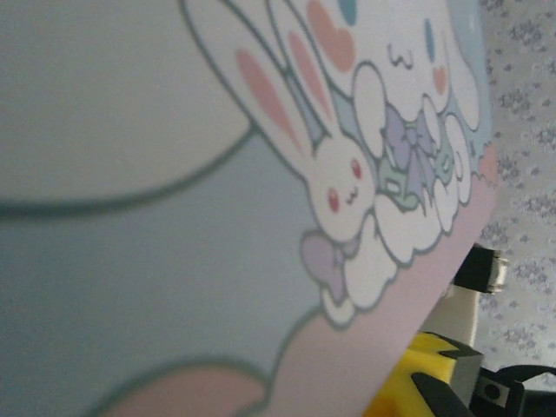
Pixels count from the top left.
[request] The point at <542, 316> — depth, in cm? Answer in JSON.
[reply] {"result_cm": 57.5}
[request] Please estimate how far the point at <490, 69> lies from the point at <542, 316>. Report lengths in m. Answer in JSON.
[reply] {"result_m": 0.438}
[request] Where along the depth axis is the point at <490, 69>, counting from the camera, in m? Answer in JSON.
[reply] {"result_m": 0.595}
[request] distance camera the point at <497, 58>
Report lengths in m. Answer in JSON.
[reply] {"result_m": 0.591}
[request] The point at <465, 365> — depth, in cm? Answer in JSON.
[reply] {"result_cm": 11.6}
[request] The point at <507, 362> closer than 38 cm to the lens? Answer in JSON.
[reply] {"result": false}
